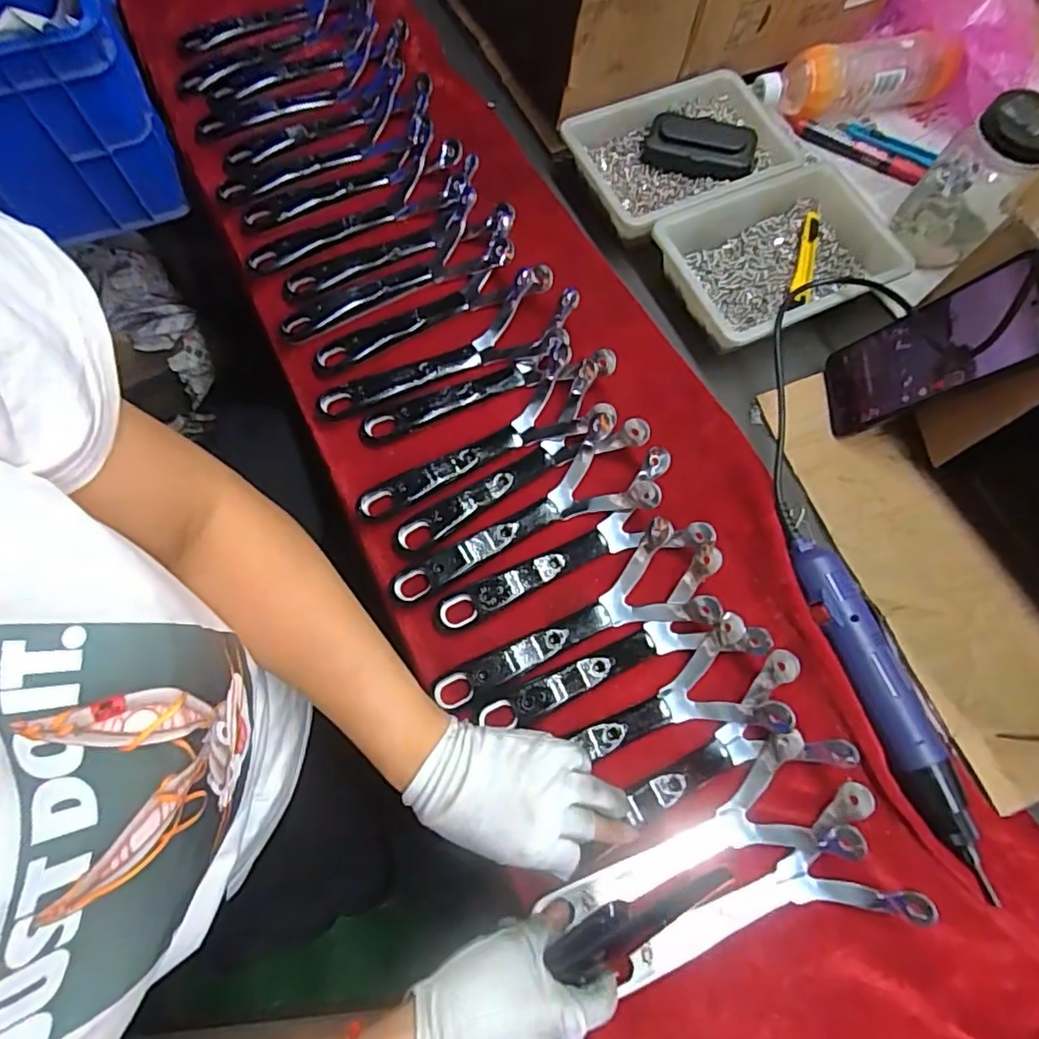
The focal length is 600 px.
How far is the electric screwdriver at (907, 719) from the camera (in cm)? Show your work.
Edges: (809, 540), (994, 904)
Real span parallel to the image plane ≈ 30.0 cm
Span in pixels = √((994 - 809)² + (904 - 540)²) = 408 px
Depth = focal length × real span / span in pixels = 600 × 30.0 / 408 = 44.1 cm
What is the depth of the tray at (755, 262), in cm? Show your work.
Edges: (679, 297), (878, 211)
Real span parallel to the image plane ≈ 20.6 cm
Span in pixels = √((878 - 679)² + (297 - 211)²) = 217 px
Depth = focal length × real span / span in pixels = 600 × 20.6 / 217 = 57.0 cm
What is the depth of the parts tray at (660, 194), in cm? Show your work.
Edges: (589, 187), (765, 106)
Real span parallel to the image plane ≈ 19.6 cm
Span in pixels = √((765 - 589)² + (187 - 106)²) = 194 px
Depth = focal length × real span / span in pixels = 600 × 19.6 / 194 = 60.6 cm
